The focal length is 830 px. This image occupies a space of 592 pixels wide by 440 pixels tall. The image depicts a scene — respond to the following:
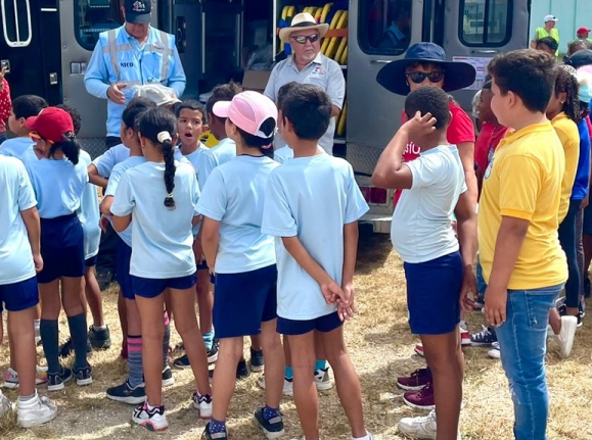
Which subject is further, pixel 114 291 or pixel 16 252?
pixel 114 291

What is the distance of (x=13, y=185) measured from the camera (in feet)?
12.2

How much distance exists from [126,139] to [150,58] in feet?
6.57

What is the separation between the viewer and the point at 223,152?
4253 millimetres

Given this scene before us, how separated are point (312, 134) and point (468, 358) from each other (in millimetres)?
2162

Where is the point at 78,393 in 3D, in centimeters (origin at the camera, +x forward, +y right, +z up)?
(440, -115, -92)

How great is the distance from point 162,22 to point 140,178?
342 cm

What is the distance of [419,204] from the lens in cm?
339

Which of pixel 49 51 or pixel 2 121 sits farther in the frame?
pixel 49 51

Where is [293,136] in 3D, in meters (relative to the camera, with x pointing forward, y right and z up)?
(3.34, -0.01, 0.34)

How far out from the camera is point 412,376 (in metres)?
4.40

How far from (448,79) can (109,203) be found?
1694 millimetres

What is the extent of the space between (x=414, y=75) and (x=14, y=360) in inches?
93.0

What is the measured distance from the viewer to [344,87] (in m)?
5.78

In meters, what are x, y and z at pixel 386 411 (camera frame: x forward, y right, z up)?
(4.26, 0.46, -0.97)

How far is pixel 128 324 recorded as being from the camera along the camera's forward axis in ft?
14.1

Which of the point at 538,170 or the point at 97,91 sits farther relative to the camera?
the point at 97,91

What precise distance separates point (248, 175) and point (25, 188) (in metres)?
1.08

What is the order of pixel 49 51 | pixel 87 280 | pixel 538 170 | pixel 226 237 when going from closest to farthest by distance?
1. pixel 538 170
2. pixel 226 237
3. pixel 87 280
4. pixel 49 51

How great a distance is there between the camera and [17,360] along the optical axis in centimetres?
395

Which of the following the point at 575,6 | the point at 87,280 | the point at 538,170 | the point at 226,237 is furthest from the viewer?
the point at 575,6

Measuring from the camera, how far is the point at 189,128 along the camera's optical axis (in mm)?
4081

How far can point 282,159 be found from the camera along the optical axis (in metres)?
3.68
